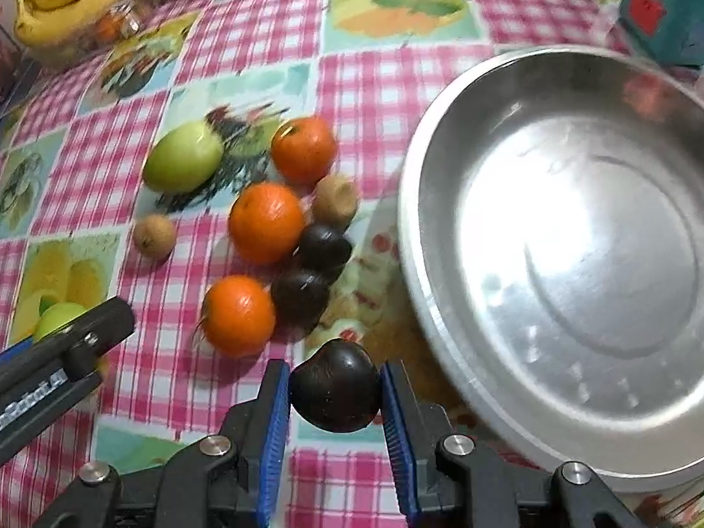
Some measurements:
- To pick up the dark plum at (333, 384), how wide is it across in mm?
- 27 millimetres
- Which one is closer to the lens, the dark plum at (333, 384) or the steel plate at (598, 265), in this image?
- the dark plum
